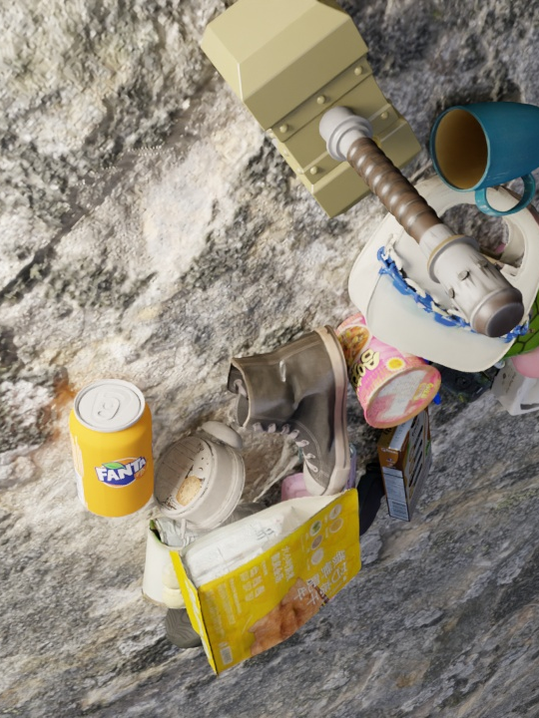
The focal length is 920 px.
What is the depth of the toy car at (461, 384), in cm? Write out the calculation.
Endpoints: (436, 368), (492, 379)
Physical size ≈ 7.4 cm
Apparent size = √((492 − 436)² + (379 − 368)²) = 57 px
Distance = focal length × physical size ÷ apparent size = 920 × 7.4 ÷ 57 = 119.4 cm
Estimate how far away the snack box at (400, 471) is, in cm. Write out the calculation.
Endpoints: (403, 423), (407, 521)
Physical size ≈ 13.1 cm
Apparent size = √((407 − 403)² + (521 − 423)²) = 98 px
Distance = focal length × physical size ÷ apparent size = 920 × 13.1 ÷ 98 = 123.0 cm
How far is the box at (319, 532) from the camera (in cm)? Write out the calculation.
Endpoints: (297, 473), (297, 605)
Physical size ≈ 17.3 cm
Apparent size = 605 − 473 = 132 px
Distance = focal length × physical size ÷ apparent size = 920 × 17.3 ÷ 132 = 120.6 cm
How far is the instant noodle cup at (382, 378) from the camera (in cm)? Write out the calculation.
Endpoints: (335, 329), (433, 399)
Physical size ≈ 13.6 cm
Apparent size = √((433 − 335)² + (399 − 329)²) = 120 px
Distance = focal length × physical size ÷ apparent size = 920 × 13.6 ÷ 120 = 104.3 cm
